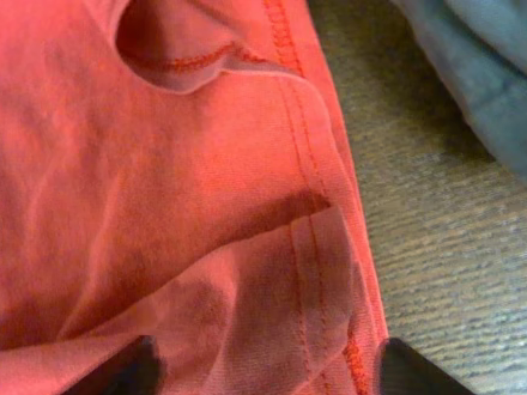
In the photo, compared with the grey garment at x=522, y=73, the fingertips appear lower.
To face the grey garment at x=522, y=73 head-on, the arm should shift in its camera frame up.
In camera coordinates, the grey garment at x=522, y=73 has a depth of 6.9 centimetres.
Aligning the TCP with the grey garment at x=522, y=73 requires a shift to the right.
